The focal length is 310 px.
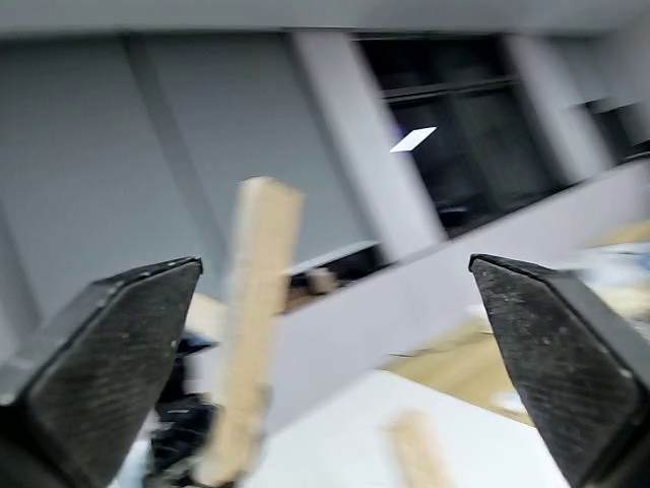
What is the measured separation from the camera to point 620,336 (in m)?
0.056

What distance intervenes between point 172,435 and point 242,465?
59 mm

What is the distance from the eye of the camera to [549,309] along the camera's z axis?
66 millimetres

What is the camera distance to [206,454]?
221 millimetres

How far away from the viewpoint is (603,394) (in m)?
0.055

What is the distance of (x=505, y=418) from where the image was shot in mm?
585

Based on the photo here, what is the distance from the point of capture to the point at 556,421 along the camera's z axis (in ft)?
0.214

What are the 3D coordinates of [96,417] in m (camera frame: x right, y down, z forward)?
(-0.044, 0.030, 0.058)

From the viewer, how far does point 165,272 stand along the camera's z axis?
7.7 centimetres

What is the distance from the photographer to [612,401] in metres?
0.053

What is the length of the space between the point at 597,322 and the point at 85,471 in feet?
0.323

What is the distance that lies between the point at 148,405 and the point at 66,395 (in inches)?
0.88

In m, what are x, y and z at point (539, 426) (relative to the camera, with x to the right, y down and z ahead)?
(0.047, 0.039, 0.070)

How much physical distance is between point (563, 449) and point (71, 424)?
9.4cm

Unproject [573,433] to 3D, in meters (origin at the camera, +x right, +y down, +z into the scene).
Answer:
(0.048, 0.036, 0.061)

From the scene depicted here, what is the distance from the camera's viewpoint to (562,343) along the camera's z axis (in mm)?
63

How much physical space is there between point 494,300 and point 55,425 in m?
0.099
